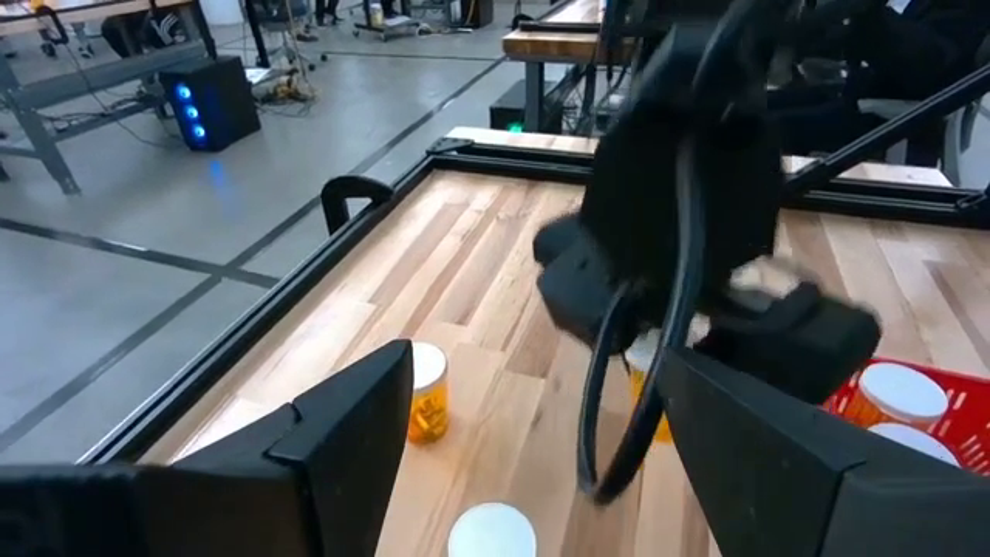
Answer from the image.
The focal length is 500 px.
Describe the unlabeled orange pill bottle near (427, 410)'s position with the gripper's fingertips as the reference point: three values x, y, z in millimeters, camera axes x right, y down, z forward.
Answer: (-61, 73, 251)
